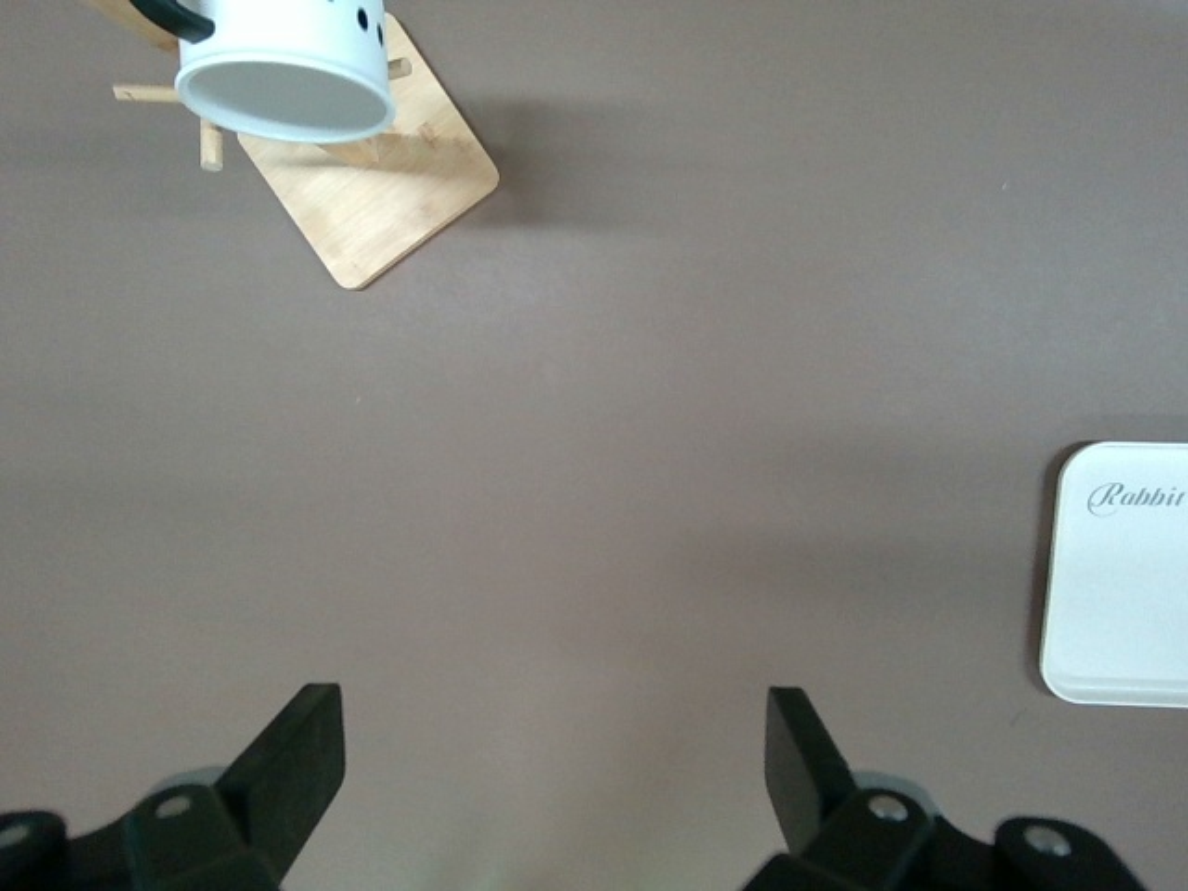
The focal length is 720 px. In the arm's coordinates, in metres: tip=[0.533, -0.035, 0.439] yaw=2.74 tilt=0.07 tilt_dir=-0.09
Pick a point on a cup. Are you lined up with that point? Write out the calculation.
Cup: pixel (273, 69)
Where the gripper would land: (625, 469)
Error right in the picture ≈ -0.131 m
Error up in the picture ≈ 0.207 m
Picture right, in the arm's axes = (cos(yaw), sin(yaw)) = (cos(2.74), sin(2.74)) = (-0.920, 0.391)
Picture up, in the arm's axes = (-sin(yaw), cos(yaw)) = (-0.391, -0.920)
Move = error right × picture right + error up × picture up = -0.131 × (-0.920, 0.391) + 0.207 × (-0.391, -0.920) = (0.040, -0.242) m
Goal = tip + move = (0.533, -0.035) + (0.040, -0.242) = (0.573, -0.277) m
Distance to move = √(0.040² + (-0.242)²) = 0.245 m
Lined up (within 0.02 m)? 0.245 ≥ 0.02, so no
